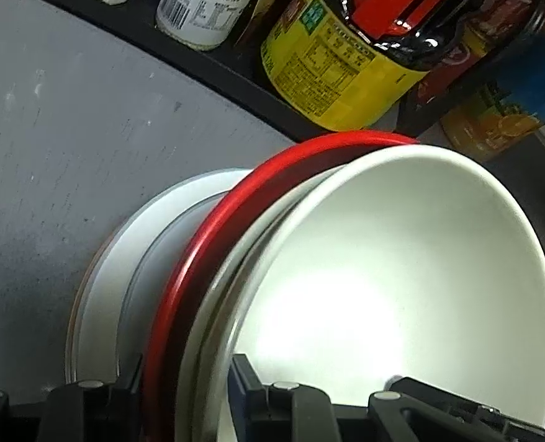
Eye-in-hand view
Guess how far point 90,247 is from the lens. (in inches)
9.6 inches
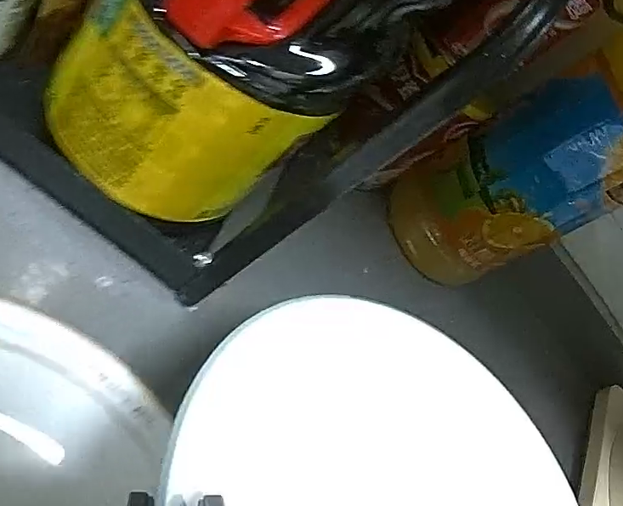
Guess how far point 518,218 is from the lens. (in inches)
13.9 inches
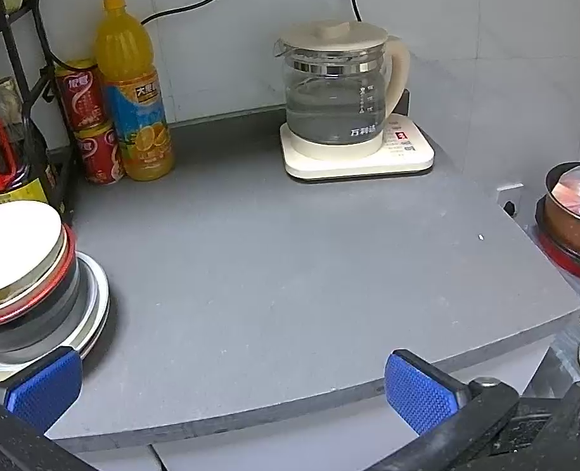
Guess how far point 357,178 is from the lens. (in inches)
27.4 inches
